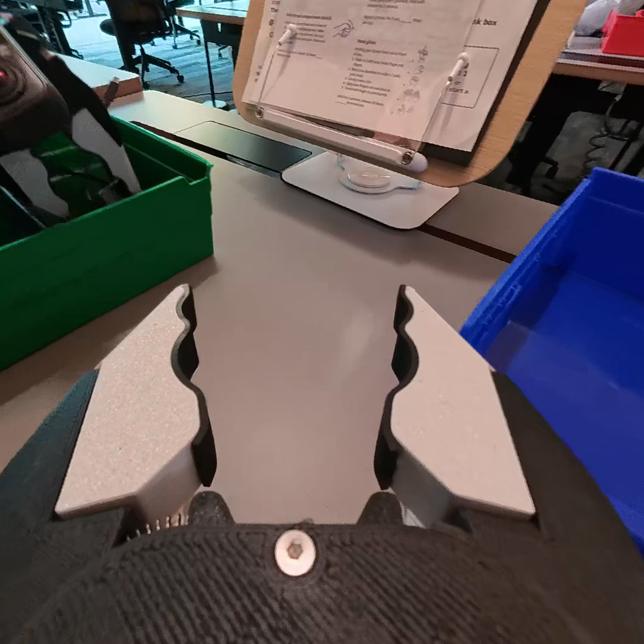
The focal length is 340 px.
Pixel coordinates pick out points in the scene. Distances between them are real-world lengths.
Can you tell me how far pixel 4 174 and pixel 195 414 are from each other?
0.997 feet

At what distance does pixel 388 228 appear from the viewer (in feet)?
1.44

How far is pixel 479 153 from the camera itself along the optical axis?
1.052 feet

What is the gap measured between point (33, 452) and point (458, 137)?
370mm

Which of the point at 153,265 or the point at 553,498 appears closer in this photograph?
the point at 553,498

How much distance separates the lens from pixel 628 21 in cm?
119.8

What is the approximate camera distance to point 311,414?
0.26 metres

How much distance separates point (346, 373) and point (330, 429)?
2.04 inches

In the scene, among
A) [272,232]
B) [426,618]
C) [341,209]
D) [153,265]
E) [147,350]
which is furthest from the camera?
[341,209]

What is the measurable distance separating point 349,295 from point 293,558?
0.30m

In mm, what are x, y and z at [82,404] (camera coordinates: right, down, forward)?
(-54, 19, 74)

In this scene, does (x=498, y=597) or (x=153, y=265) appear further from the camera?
(x=153, y=265)

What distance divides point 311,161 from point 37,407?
49.0 centimetres

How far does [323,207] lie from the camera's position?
0.46 meters

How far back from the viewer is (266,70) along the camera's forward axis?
0.39 metres

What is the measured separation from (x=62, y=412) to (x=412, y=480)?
0.250ft

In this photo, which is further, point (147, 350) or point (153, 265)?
point (153, 265)

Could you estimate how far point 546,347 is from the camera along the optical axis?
32.2 cm

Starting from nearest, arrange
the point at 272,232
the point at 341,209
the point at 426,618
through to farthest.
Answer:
the point at 426,618 → the point at 272,232 → the point at 341,209

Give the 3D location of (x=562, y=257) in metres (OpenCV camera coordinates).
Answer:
(0.260, -0.072, 0.394)

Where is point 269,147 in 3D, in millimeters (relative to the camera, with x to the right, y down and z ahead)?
(-95, -309, 588)

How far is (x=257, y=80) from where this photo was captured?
40.2cm

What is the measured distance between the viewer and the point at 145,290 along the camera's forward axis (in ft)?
1.09
